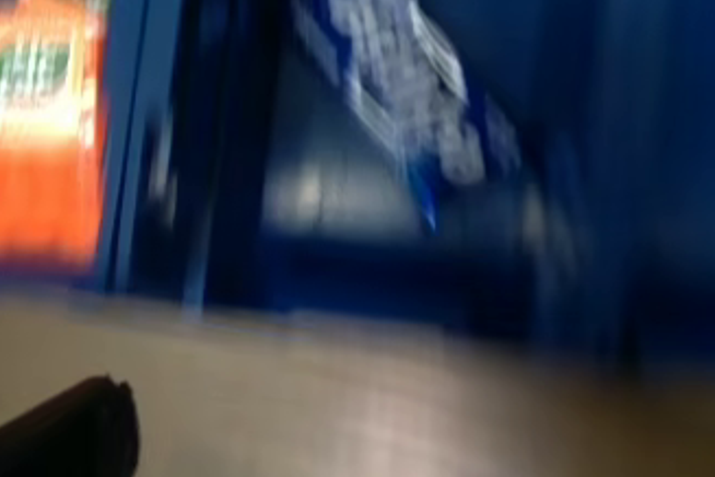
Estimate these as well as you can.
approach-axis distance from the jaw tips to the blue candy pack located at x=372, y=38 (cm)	13.5
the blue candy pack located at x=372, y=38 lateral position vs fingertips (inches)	left 1.0
